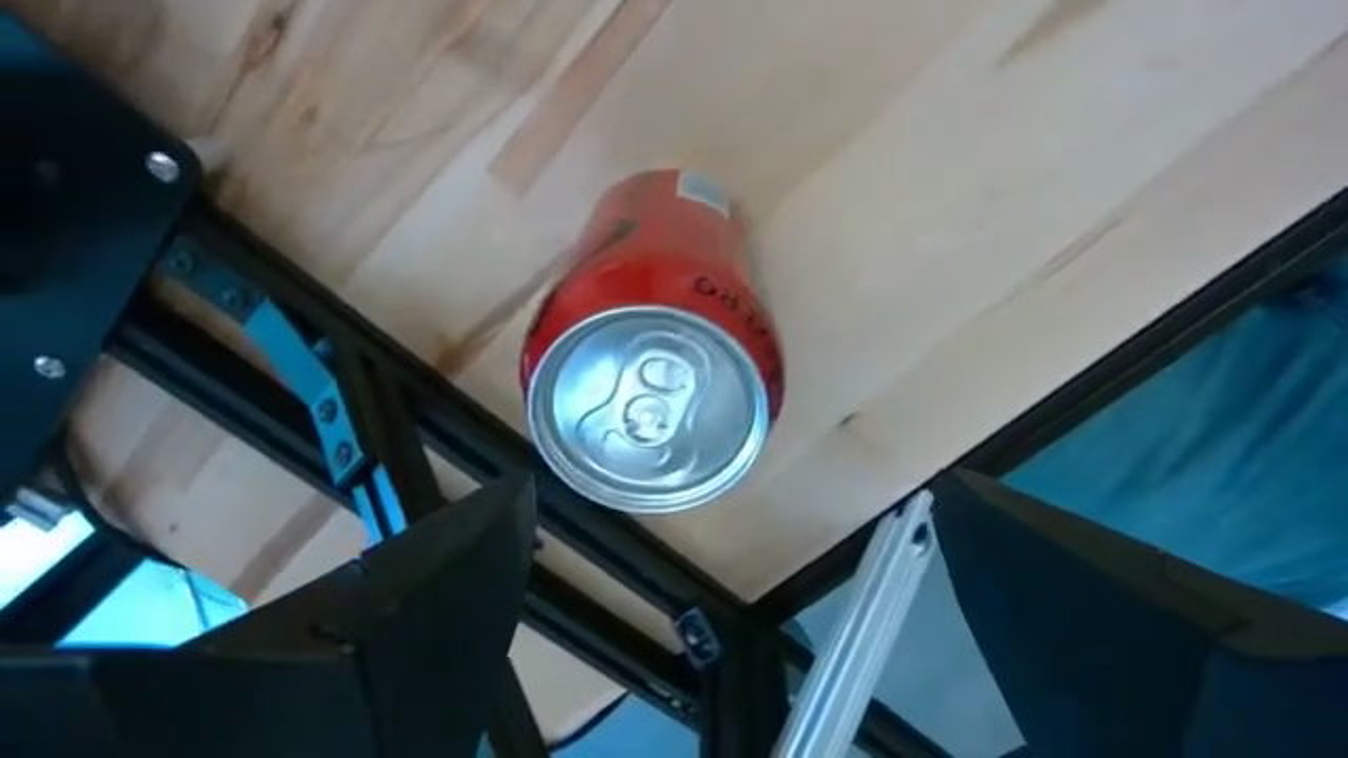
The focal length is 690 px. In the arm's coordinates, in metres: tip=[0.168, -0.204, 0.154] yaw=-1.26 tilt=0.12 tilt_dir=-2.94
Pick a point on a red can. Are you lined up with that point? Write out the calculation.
Red can: at (653, 403)
Going straight down, the gripper lands at: (728, 384)
Gap right in the picture ≈ -0.016 m
Gap up in the picture ≈ -0.004 m
Picture right, in the arm's axes = (cos(yaw), sin(yaw)) = (cos(-1.26), sin(-1.26)) = (0.306, -0.952)
Picture up, in the arm's axes = (-sin(yaw), cos(yaw)) = (0.952, 0.306)
Move = gap right × picture right + gap up × picture up = -0.016 × (0.306, -0.952) + (-0.004) × (0.952, 0.306) = (-0.009, 0.014) m
New position = tip + move = (0.168, -0.204) + (-0.009, 0.014) = (0.159, -0.190) m
Length of the move = √((-0.009)² + 0.014²) = 0.017 m
Lined up (within 0.02 m)? 0.017 < 0.02, so yes
